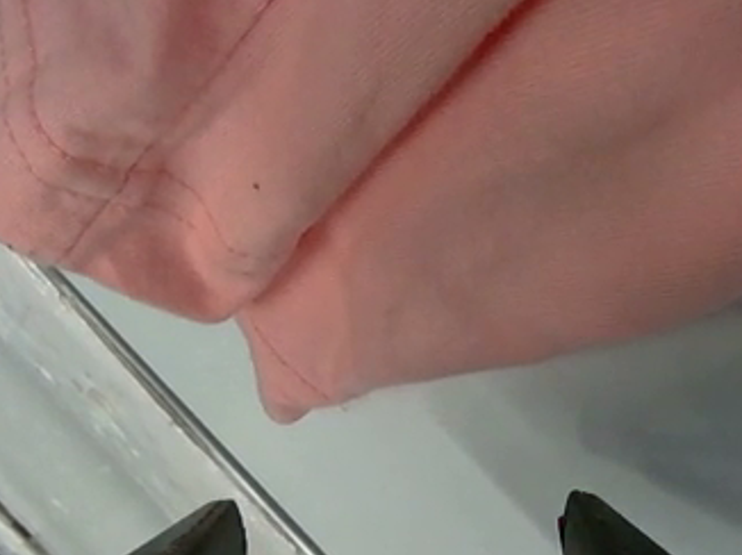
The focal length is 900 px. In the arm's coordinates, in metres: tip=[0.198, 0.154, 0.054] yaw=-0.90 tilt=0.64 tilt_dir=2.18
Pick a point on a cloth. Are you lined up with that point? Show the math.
Cloth: pixel (426, 112)
Where the gripper would land if it went straight down: (508, 397)
Error right in the picture ≈ -0.007 m
Error up in the picture ≈ 0.063 m
Picture right, in the arm's axes = (cos(yaw), sin(yaw)) = (cos(-0.90), sin(-0.90)) = (0.622, -0.783)
Picture up, in the arm's axes = (-sin(yaw), cos(yaw)) = (0.783, 0.622)
Move = error right × picture right + error up × picture up = -0.007 × (0.622, -0.783) + 0.063 × (0.783, 0.622) = (0.045, 0.045) m
Target = tip + move = (0.198, 0.154) + (0.045, 0.045) = (0.243, 0.199) m
Length of the move = √(0.045² + 0.045²) = 0.064 m
Lined up (within 0.02 m)? 0.064 ≥ 0.02, so no
